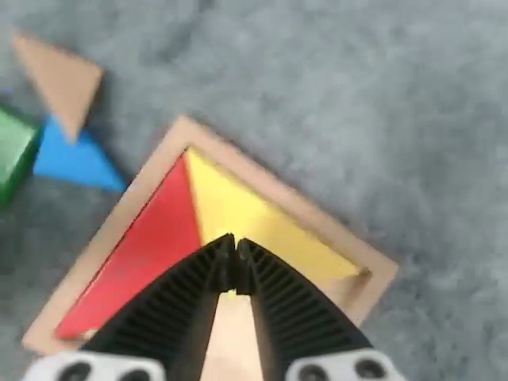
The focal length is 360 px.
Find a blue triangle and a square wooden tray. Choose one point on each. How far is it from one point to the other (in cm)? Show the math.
Blue triangle: pixel (71, 159), depth ≈ 15.5 cm
Square wooden tray: pixel (302, 215), depth ≈ 16.4 cm
Offset across the image ≈ 10.3 cm
Depth offset = 16.4 - 15.5 = 0.9 cm
Total distance = sqrt(offset across the image^2 + depth offset^2) = sqrt(10.3^2 + 0.9^2) = 10.3 cm
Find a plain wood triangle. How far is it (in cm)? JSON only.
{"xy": [59, 75], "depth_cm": 15.2}
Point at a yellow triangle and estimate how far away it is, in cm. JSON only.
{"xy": [238, 206], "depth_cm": 16.5}
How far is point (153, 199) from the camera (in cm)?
16.2
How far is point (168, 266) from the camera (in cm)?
16.6
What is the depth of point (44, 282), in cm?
16.6
